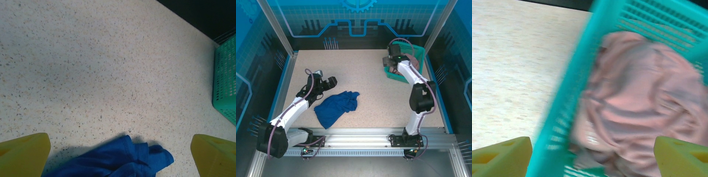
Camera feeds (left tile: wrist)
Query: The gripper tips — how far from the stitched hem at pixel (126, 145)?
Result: 6.5 inches
